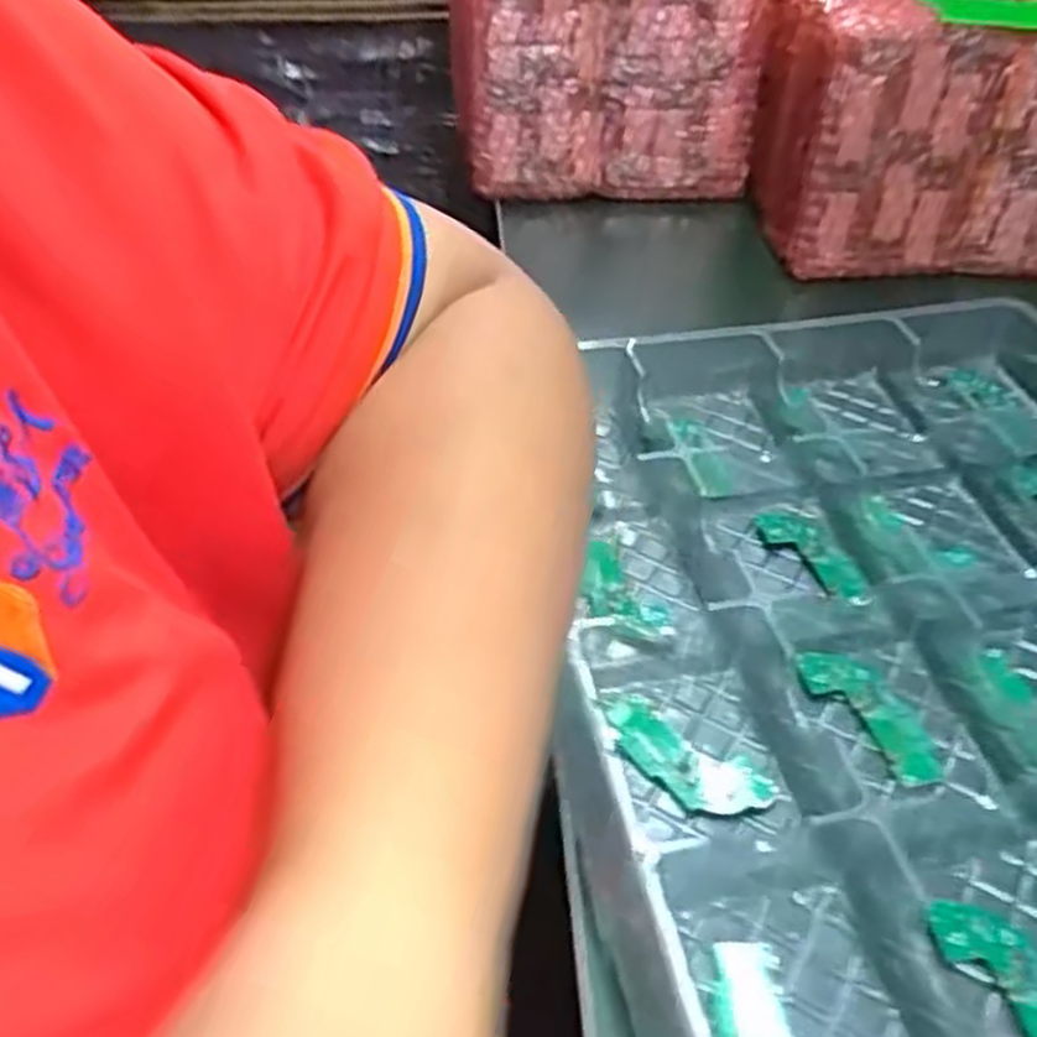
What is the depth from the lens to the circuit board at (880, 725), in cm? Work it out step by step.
Edge pixels: (809, 651), (941, 781)
Real size across the view: about 6.9 cm
Size in pixels = sqrt((941 - 809)^2 + (781 - 651)^2) = 185 px
Focal length: about 950 px
Depth = focal length * real size / size in pixels = 950 * 6.9 / 185 = 35.4 cm
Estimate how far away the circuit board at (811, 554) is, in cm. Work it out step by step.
Edge pixels: (756, 515), (865, 597)
Real size across the view: about 6.0 cm
Size in pixels = sqrt((865 - 756)^2 + (597 - 515)^2) = 136 px
Depth = focal length * real size / size in pixels = 950 * 6.0 / 136 = 41.9 cm
